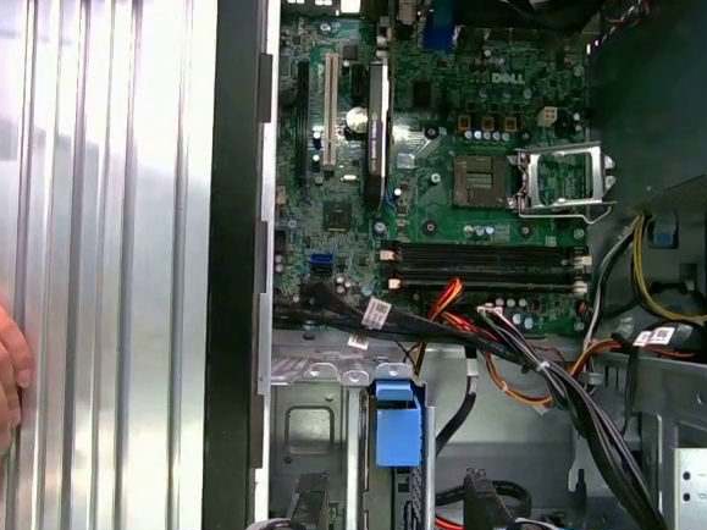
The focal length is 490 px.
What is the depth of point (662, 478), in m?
0.263
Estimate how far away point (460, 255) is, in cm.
36.6
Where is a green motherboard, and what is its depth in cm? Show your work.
Position in the image: (495, 97)
Edge pixels: (428, 300), (435, 51)
Span in the image = sqrt((435 - 428)**2 + (300 - 51)**2) = 249 px
Actual span ~ 19.5 cm
Distance = focal length * actual span / span in the image = 490 * 19.5 / 249 = 38.4 cm
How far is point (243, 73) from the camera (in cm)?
20.9
